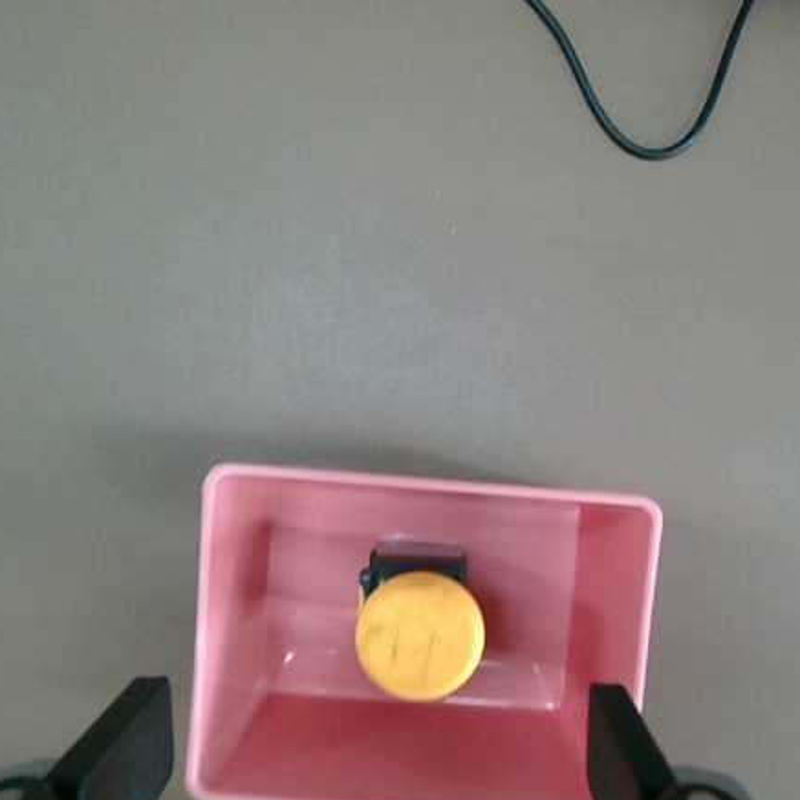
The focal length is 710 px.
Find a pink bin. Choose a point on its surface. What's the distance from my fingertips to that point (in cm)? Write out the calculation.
Where the fingertips would meet: at (386, 700), depth ~ 16.4 cm
Pink bin: at (291, 731), depth ~ 26.6 cm
Ahead = object depth - fingertip depth = 26.6 - 16.4 = 10.2 cm
Right of the fingertips ~ -4.2 cm
Down from the fingertips ~ 4.9 cm
Straight-line distance = sqrt(ahead**2 + right**2 + down**2) = sqrt(10.2**2 + (-4.2)**2 + 4.9**2) = 12.1 cm
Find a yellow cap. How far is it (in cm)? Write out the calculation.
Location: (421, 627)
Edge pixels: (356, 636), (484, 636)
Size in pixels = 484 - 356 = 128 px
Real size ~ 3.8 cm
Depth = focal length * real size / size in pixels = 710 * 3.8 / 128 = 21.1 cm
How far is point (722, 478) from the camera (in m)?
0.295
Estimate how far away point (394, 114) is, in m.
0.282
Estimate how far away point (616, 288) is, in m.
0.289
